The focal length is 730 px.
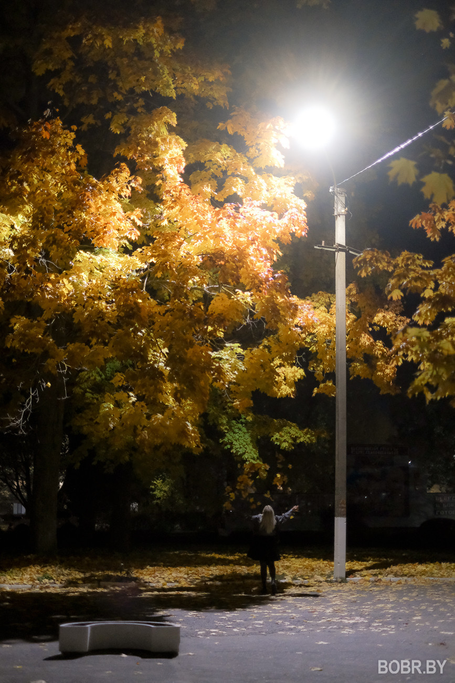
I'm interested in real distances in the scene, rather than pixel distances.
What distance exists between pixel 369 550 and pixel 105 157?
15691 mm

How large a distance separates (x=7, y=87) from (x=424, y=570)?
46.6 feet

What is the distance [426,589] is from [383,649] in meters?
5.97

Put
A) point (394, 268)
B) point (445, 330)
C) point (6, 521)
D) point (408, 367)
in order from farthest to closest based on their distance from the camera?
point (6, 521)
point (408, 367)
point (394, 268)
point (445, 330)

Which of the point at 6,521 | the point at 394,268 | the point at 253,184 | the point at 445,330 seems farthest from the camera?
the point at 6,521

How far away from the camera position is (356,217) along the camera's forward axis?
20766 mm

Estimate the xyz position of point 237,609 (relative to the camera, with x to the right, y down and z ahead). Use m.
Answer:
(0.15, 4.00, 10.92)

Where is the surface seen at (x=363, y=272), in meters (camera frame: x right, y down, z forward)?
(2.87, -1.45, 15.44)

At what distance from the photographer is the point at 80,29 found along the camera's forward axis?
1370cm

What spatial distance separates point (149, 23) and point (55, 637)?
429 inches

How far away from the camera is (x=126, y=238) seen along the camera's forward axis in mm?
15938

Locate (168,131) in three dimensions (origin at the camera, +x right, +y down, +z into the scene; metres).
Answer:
(-1.31, -4.67, 16.25)

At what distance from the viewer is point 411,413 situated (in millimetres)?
32219

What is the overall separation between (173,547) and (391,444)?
33.8 ft

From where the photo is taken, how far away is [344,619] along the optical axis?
9883 millimetres

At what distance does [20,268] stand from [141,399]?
19.5ft

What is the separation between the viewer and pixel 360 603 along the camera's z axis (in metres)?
11.5

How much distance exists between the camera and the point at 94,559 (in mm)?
18469

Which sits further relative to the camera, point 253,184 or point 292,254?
point 292,254

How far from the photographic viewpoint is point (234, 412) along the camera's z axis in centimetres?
2120

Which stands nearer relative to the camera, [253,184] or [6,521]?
[253,184]

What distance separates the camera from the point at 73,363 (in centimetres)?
1338
